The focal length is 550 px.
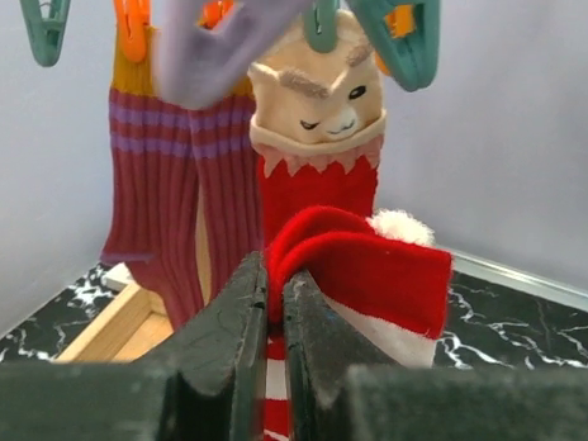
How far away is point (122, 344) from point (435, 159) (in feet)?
1.394

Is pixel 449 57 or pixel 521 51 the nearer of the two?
pixel 521 51

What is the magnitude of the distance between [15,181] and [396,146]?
45.1 centimetres

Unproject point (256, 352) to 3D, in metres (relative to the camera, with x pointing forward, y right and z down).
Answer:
(0.088, -0.006, 0.021)

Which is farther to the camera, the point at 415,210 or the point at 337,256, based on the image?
the point at 415,210

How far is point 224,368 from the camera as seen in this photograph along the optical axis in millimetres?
75

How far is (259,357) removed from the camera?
92 millimetres

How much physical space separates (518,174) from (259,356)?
608mm

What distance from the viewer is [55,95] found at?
23.56 inches

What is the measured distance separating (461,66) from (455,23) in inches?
1.87

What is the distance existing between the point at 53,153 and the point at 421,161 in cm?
44.2

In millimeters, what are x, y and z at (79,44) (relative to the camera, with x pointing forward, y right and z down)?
(607, -243, -199)

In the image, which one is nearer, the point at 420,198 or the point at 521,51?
the point at 521,51

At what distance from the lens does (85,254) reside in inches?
27.28

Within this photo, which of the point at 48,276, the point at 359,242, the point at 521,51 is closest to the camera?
the point at 359,242

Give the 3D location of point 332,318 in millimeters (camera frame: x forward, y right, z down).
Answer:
(99, 7, 17)

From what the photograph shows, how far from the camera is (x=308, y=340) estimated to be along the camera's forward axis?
88mm

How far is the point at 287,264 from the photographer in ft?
0.426

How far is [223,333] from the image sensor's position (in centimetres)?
9.0

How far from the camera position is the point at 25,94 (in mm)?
568

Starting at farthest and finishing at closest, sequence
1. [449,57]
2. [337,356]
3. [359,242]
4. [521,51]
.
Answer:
[449,57] → [521,51] → [359,242] → [337,356]

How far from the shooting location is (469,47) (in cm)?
58.7

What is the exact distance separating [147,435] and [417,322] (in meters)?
0.115
